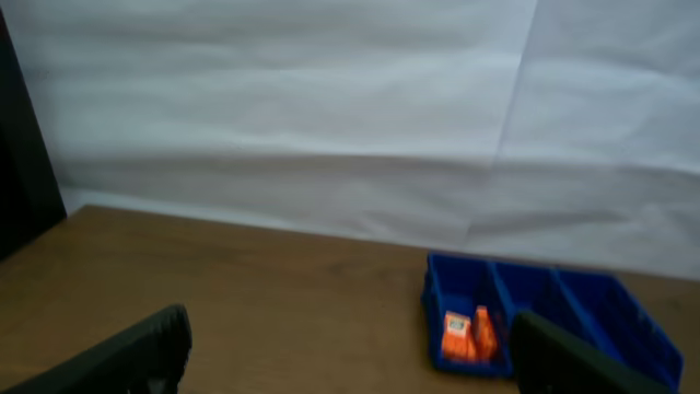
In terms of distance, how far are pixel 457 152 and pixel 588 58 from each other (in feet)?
0.74

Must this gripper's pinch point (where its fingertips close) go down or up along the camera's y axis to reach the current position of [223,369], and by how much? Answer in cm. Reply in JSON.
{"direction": "down", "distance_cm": 17.8}

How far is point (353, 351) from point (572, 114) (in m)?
0.49

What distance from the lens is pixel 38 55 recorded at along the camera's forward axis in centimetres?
58.8

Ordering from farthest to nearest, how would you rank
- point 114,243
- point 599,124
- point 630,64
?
point 114,243 > point 599,124 > point 630,64

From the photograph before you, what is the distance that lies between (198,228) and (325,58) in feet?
1.30

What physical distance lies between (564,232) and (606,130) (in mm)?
196

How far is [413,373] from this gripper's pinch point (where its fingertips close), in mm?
422

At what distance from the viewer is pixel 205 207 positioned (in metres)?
0.70

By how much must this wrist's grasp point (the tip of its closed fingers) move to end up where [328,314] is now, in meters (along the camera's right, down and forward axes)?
(-0.021, 0.139, 0.436)

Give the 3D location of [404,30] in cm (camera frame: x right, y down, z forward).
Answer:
(9.1, -24.5, 51.6)

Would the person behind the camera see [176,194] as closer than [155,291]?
No

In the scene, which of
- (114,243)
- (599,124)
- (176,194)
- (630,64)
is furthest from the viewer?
(176,194)

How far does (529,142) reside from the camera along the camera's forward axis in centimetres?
57.4

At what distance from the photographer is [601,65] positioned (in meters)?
0.51

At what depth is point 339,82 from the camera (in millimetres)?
560

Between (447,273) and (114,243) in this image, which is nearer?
(447,273)

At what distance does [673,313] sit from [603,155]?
0.980ft

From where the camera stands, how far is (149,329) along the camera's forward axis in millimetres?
83

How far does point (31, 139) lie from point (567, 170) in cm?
93.6

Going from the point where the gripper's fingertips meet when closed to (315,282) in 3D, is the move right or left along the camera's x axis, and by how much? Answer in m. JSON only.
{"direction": "left", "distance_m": 0.044}

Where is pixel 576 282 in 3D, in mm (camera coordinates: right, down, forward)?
(367, 133, 550)

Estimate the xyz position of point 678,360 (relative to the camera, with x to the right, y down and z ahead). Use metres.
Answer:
(0.406, 0.196, 0.426)

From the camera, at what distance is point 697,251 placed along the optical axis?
649 millimetres

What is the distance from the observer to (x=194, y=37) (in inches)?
21.66

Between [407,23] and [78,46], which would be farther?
[78,46]

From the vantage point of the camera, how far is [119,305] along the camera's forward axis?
50.9cm
